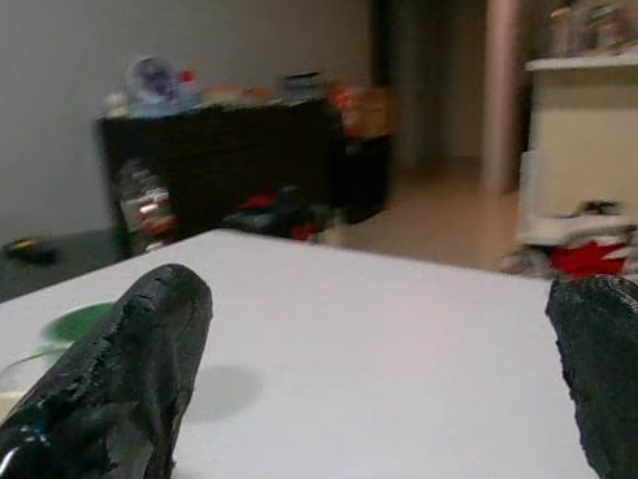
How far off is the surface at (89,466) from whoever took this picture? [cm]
~6.1 cm
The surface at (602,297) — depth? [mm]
~80 mm
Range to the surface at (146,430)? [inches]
~2.7 in
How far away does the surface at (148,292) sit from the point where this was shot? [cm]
~8.0 cm
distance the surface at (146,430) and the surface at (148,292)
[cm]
~2.0 cm
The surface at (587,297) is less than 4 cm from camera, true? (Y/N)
N
